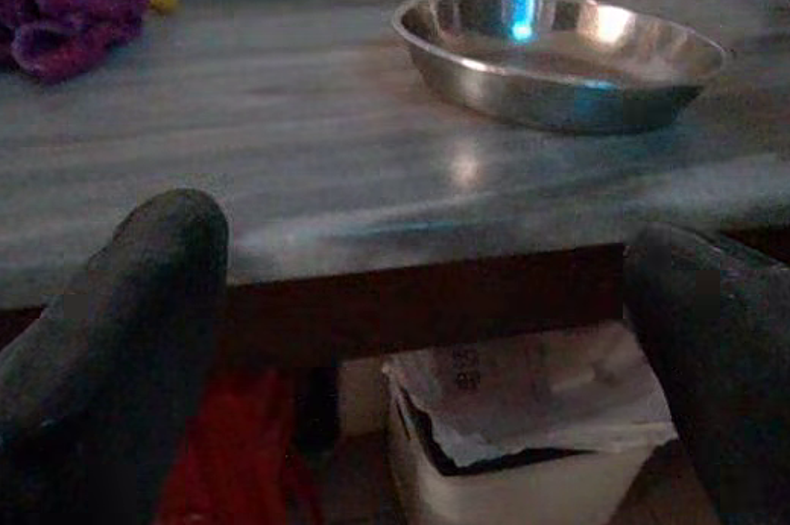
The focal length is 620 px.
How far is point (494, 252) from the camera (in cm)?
21.0
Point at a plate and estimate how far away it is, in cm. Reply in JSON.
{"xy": [553, 61], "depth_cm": 32.7}
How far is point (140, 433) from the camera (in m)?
0.067
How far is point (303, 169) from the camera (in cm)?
22.4
